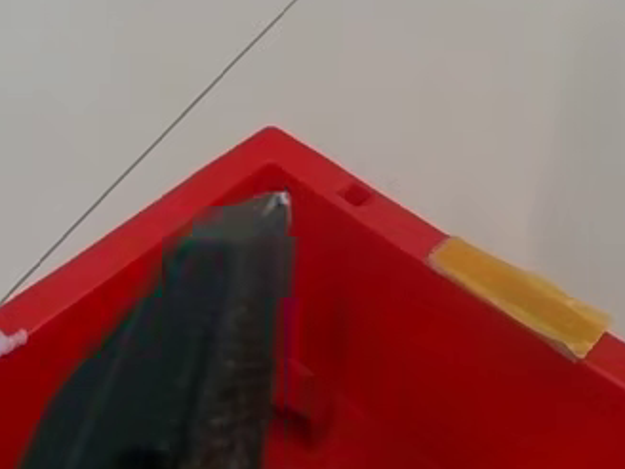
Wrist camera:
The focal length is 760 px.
Camera distance of the surface at [140, 246], in mm? Roughly is fine.
Roughly 173 millimeters.
Is the surface at [117, 164] at a shallower depth than the surface at [256, 441]?
No.
Give the depth of the surface at [187, 88] relative to the camera. Report lengths in mm. Roughly is fine.
Roughly 341 millimeters.
Determine whether the surface at [271, 44] is located at a distance greater than 500 millimeters from the camera.
No.
which is deeper the surface at [277, 307] or the surface at [585, 387]
The surface at [585, 387].
Tell me the distance between the surface at [585, 387] and the surface at [187, 88]. Report lengths in mm. Roughly is fine.
Roughly 240 millimeters.
